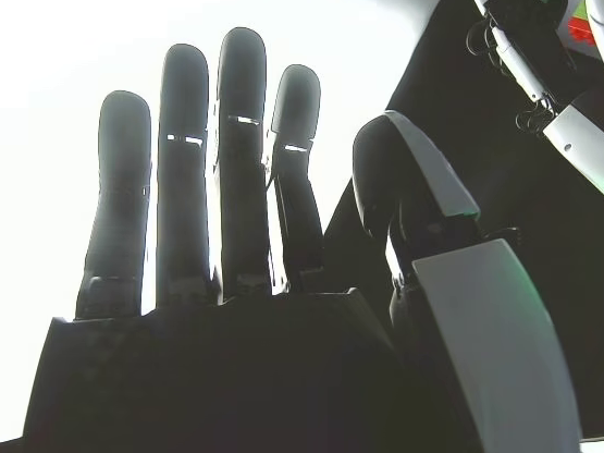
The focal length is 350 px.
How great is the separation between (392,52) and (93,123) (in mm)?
403

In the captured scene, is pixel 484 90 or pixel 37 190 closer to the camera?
pixel 37 190

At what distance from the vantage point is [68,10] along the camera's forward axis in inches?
11.37

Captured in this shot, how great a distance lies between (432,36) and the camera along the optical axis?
523 mm

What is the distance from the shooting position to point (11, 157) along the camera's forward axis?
1.037 feet

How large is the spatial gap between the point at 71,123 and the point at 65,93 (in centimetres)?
2.8

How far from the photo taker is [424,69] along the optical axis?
545 millimetres

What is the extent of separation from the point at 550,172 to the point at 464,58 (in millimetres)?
226

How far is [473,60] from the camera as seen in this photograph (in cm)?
55.2

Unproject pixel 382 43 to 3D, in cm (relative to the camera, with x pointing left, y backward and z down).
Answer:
(-11.2, -49.0, -25.6)

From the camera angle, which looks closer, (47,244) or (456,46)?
(47,244)

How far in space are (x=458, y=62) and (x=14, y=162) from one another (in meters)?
0.602

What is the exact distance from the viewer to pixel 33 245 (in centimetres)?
36.1

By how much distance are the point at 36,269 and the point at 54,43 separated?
234mm

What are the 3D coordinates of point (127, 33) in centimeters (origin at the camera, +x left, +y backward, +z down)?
(15.9, -32.1, -17.7)

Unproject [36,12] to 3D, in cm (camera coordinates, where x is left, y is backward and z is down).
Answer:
(21.5, -27.8, -17.4)

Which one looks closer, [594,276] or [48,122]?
[48,122]

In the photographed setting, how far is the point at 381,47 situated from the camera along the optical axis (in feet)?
1.616

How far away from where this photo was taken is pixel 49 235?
366mm

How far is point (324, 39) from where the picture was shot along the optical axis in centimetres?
43.7

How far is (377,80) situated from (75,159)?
409 millimetres
